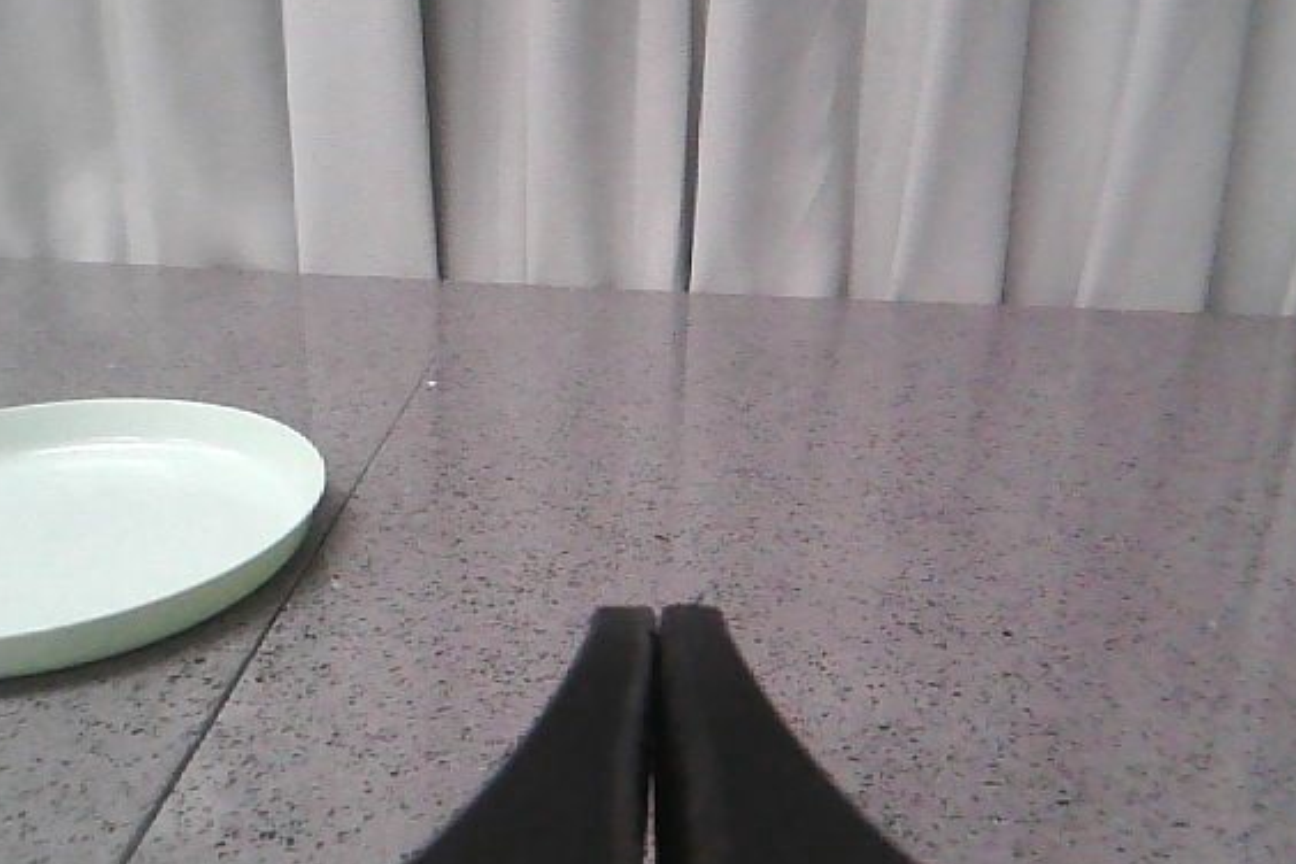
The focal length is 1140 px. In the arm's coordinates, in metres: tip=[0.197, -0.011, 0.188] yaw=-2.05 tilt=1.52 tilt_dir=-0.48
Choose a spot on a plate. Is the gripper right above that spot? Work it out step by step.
Plate: at (88, 520)
Where the gripper would land: below the picture
Error right in the picture ≈ -0.196 m
Error up in the picture ≈ 0.259 m
Picture right, in the arm's axes = (cos(yaw), sin(yaw)) = (cos(-2.05), sin(-2.05)) = (-0.461, -0.887)
Picture up, in the arm's axes = (-sin(yaw), cos(yaw)) = (0.887, -0.461)
Move = error right × picture right + error up × picture up = -0.196 × (-0.461, -0.887) + 0.259 × (0.887, -0.461) = (0.320, 0.054) m
Target = tip + move = (0.197, -0.011) + (0.320, 0.054) = (0.517, 0.043) m
Distance to move = √(0.320² + 0.054²) = 0.325 m
Lined up (within 0.02 m)? 0.325 ≥ 0.02, so no
